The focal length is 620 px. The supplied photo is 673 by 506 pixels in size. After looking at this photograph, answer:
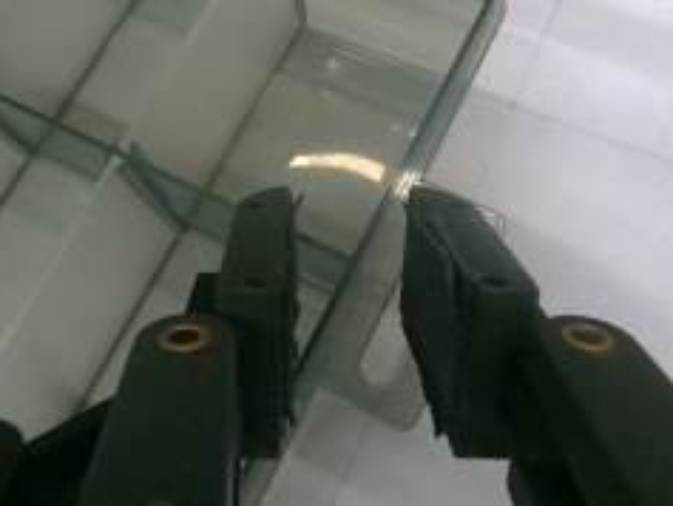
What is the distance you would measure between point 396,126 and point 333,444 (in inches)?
3.04

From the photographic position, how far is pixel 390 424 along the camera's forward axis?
136 millimetres

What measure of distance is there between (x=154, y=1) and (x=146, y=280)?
82 millimetres

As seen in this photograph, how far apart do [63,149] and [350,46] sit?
0.255ft

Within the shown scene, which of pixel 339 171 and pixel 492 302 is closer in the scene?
pixel 492 302

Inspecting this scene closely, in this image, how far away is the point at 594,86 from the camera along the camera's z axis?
0.509 feet

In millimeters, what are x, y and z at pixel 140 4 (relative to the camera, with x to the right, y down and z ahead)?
(-56, -71, 169)

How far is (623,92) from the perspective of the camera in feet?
0.506

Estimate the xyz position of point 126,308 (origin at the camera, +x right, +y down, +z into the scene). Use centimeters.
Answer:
(-4.9, 1.3, 14.0)

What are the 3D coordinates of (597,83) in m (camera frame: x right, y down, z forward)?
(0.065, -0.042, 0.155)

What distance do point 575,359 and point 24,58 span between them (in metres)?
0.136

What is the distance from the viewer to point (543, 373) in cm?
6.9

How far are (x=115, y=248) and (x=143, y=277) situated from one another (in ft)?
0.064

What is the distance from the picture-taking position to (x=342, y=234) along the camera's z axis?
0.484 ft

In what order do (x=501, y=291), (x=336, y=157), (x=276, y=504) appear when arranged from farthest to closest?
1. (x=336, y=157)
2. (x=276, y=504)
3. (x=501, y=291)

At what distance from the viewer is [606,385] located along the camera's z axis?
0.065 meters

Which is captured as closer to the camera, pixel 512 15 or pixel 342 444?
pixel 342 444

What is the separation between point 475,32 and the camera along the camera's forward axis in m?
0.114

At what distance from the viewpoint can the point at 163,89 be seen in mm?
115

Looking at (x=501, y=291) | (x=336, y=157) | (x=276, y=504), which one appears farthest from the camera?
(x=336, y=157)

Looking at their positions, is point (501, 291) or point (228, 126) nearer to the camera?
point (501, 291)

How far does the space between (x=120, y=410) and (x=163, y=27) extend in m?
0.137

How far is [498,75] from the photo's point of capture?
15.8cm
